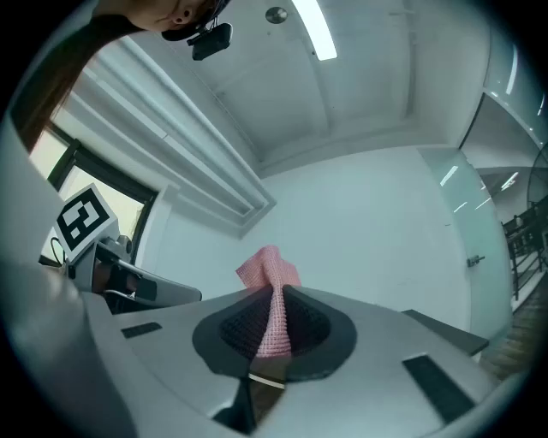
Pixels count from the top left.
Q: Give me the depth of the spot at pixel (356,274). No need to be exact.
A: It's roughly 1.0 meters from the lens.
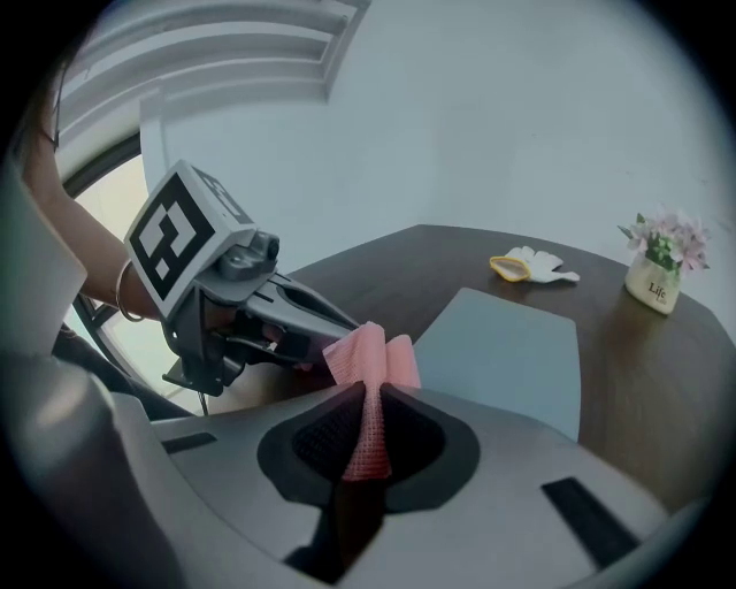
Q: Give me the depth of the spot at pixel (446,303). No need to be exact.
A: It's roughly 0.2 meters from the lens.
